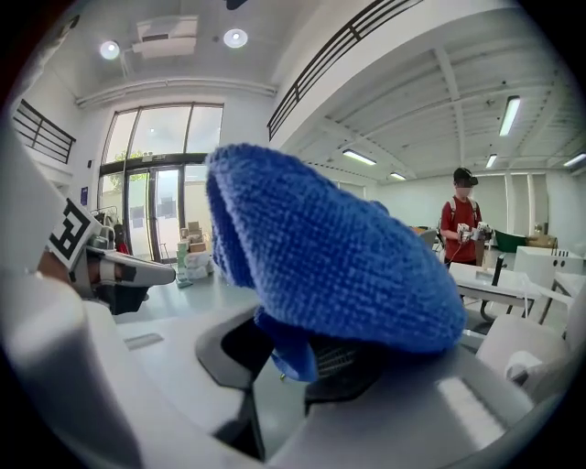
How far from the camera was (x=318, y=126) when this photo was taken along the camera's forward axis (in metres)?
1.878

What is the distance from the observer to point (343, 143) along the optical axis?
8.704 ft

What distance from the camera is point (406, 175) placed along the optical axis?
4154 millimetres

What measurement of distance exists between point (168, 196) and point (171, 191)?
0.130 m

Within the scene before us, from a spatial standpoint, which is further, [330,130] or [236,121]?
[236,121]

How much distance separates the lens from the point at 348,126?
2.064 meters

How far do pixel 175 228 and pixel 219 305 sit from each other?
8.622ft

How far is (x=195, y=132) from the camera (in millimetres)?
2619

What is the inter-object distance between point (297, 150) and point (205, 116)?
8.950 ft

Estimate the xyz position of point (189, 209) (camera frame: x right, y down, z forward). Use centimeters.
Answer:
(-261.6, -55.8, 286.6)

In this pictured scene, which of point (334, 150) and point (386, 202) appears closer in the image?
point (334, 150)

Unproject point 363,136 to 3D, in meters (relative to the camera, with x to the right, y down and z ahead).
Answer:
(1.253, -1.788, 2.150)

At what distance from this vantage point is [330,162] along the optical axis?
383.7 centimetres

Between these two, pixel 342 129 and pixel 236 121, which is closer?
pixel 342 129

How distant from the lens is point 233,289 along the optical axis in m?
1.737

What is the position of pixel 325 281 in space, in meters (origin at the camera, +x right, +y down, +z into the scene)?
(0.013, 0.021, 0.057)

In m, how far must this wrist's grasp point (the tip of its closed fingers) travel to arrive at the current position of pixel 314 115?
2.204

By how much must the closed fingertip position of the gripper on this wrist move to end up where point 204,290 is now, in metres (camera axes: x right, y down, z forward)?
(-1.289, 0.778, 1.558)

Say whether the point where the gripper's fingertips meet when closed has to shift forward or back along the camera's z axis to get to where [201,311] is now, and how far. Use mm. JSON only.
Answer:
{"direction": "forward", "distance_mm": 1119}

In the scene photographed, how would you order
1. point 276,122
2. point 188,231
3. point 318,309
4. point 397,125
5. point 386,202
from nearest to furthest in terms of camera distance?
point 318,309 < point 397,125 < point 188,231 < point 276,122 < point 386,202

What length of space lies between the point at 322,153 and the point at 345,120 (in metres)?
1.330

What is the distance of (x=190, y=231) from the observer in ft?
7.720

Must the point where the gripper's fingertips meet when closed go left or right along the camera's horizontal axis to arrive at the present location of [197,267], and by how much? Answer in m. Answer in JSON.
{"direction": "left", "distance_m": 1.672}

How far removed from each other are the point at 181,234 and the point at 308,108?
3340mm

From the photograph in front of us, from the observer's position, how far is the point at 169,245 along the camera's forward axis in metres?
2.691

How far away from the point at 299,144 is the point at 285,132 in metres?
0.636

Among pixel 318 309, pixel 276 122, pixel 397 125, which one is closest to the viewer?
pixel 318 309
